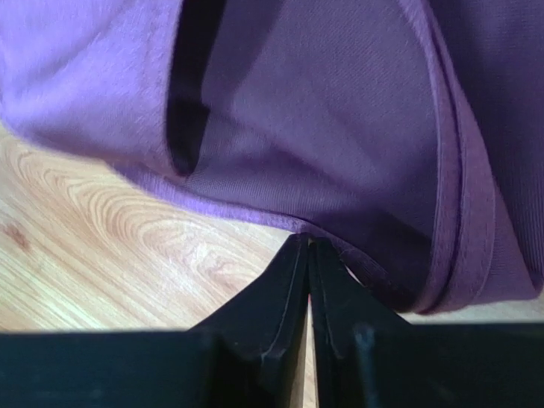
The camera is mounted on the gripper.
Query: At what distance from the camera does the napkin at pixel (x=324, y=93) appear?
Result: 0.128 m
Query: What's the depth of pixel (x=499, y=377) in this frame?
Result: 0.031 m
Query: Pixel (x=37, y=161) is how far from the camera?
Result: 0.212 m
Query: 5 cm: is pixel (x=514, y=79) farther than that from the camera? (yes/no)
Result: yes
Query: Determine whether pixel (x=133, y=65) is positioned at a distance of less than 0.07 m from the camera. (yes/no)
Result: no
